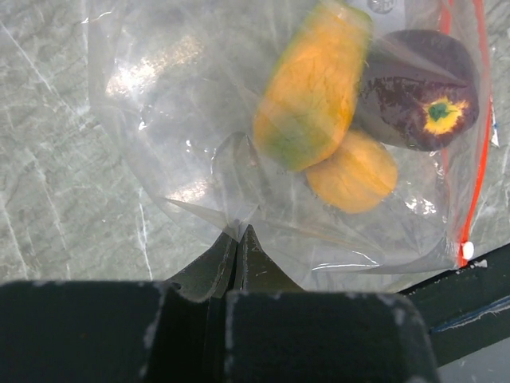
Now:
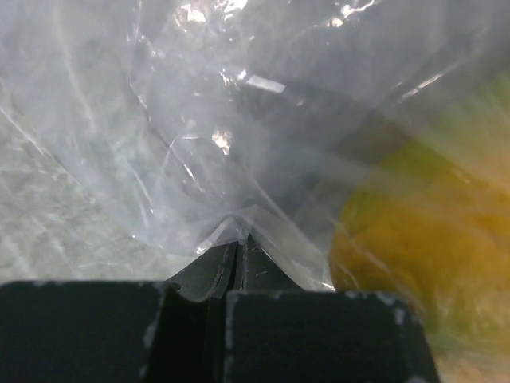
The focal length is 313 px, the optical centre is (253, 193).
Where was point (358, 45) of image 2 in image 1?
[240, 24]
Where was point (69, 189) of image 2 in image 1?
[65, 119]
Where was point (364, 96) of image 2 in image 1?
[246, 49]
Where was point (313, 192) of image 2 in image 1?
[227, 108]
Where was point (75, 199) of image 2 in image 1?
[67, 127]
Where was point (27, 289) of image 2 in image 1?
on the gripper
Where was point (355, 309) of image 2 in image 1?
on the gripper
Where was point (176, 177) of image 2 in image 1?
[145, 103]
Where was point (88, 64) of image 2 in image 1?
[97, 29]
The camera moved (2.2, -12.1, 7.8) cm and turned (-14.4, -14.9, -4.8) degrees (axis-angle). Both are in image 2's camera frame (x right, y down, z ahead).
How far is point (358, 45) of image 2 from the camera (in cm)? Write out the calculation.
In image 1: (240, 24)
Lens distortion: small
Without the rotation = (240, 24) rotated by (14.4, 14.9, 4.8) degrees = (350, -102)
Shift in y = -102 - 45 = -147 px
Pixels from centre = -102 - 193 = -295 px
Depth = (focal length · move down - pixels from centre · move ahead) / shift = (313 · (-12.1) - (-295) · 7.8) / (-147) = (-3787.3 - (-2301)) / (-147) = -1486.3 / (-147) = 10.1 cm
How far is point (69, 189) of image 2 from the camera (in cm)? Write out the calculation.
In image 1: (65, 119)
Lens distortion: small
Without the rotation = (65, 119) rotated by (14.4, 14.9, 4.8) degrees = (160, 30)
Shift in y = 30 - 189 = -159 px
Pixels from centre = 30 - 193 = -163 px
Depth = (focal length · move down - pixels from centre · move ahead) / shift = (313 · (-12.1) - (-163) · 7.8) / (-159) = (-3787.3 - (-1271.4)) / (-159) = -2515.9 / (-159) = 15.8 cm
